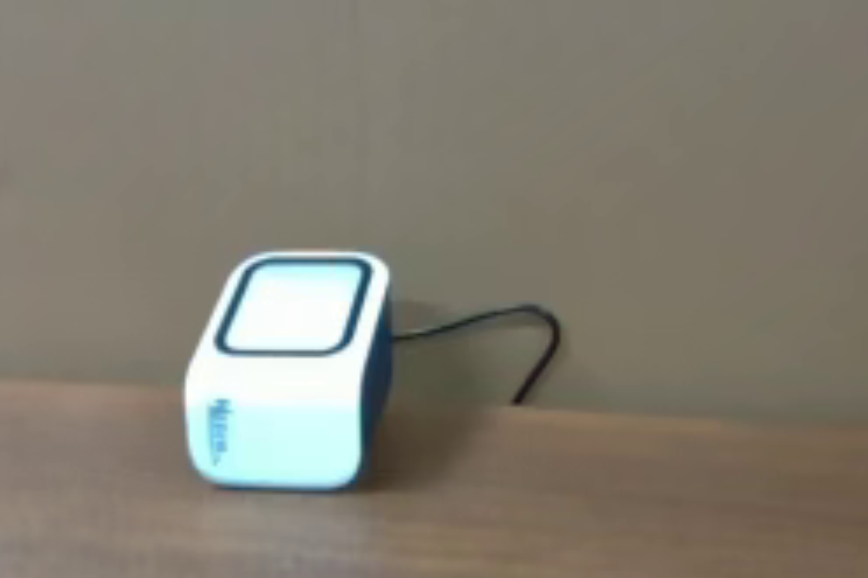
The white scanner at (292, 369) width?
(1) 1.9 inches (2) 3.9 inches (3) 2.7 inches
2

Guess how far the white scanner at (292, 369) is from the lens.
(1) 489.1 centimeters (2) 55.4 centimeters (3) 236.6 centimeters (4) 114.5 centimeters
2

